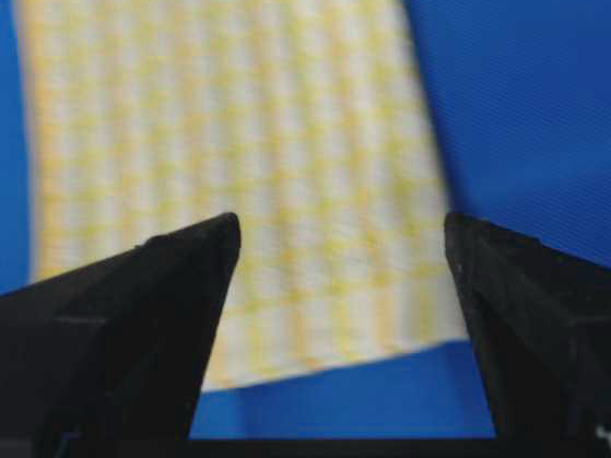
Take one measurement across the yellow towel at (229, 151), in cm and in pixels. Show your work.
True span ≈ 13.7 cm
Edge pixels: (33, 168), (430, 134)
Apparent span = √((430 − 33)² + (168 − 134)²) = 398 px
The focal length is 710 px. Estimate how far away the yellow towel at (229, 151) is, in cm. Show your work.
Depth = focal length × true span / apparent span = 710 × 13.7 / 398 = 24.4 cm
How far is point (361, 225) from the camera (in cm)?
22.3
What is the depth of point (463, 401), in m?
0.21
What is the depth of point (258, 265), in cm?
22.5
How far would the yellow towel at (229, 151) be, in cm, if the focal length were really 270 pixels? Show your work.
Depth = focal length × true span / apparent span = 270 × 13.7 / 398 = 9.3 cm
